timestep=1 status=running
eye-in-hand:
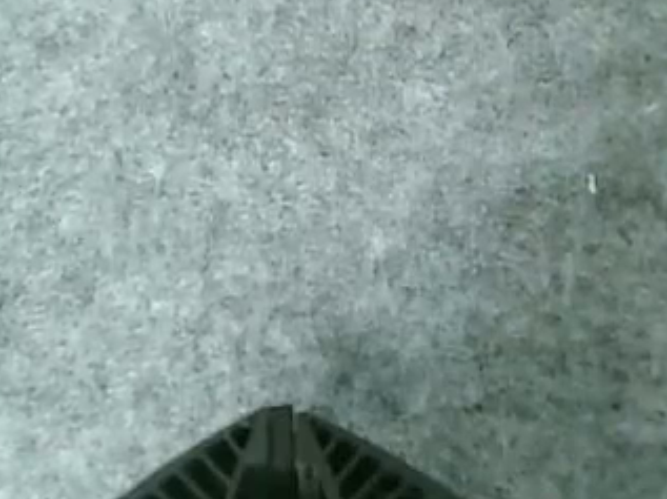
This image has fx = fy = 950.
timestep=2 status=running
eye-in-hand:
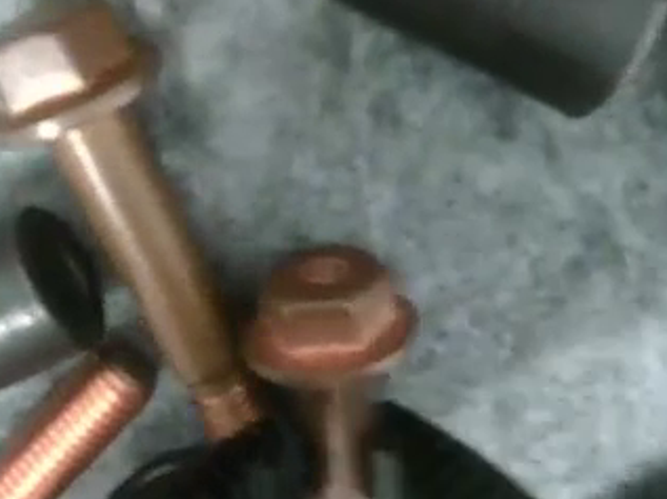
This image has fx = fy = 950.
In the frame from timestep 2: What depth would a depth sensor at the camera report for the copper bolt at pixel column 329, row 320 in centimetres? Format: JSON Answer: {"value_cm": 10.1}
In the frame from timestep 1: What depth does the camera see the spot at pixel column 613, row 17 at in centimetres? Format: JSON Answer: {"value_cm": 17.1}
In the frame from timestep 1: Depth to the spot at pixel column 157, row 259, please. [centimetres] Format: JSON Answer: {"value_cm": 16.5}
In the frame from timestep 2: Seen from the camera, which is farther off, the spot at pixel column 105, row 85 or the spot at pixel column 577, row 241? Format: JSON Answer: {"value": "spot at pixel column 577, row 241"}
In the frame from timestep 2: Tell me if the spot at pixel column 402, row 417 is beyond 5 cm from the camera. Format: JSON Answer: {"value": true}
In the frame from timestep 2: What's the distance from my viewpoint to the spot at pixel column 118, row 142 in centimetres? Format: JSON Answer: {"value_cm": 10.2}
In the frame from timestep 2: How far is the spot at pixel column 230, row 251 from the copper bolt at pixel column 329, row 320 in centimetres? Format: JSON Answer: {"value_cm": 2.3}
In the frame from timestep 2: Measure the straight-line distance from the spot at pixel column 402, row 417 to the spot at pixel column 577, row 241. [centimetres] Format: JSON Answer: {"value_cm": 3.1}
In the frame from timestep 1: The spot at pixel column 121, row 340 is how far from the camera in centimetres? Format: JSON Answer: {"value_cm": 16.2}
